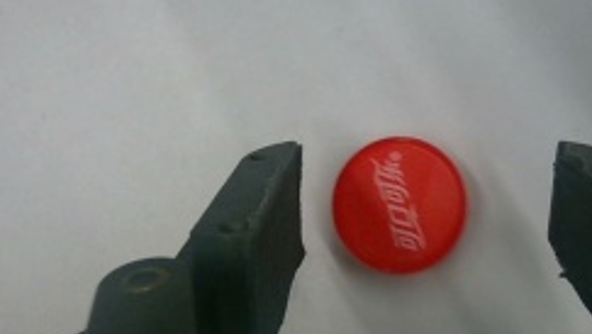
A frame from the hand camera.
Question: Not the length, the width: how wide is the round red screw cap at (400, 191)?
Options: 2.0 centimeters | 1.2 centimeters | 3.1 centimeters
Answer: 3.1 centimeters

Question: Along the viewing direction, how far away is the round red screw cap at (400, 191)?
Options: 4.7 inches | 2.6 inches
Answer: 4.7 inches

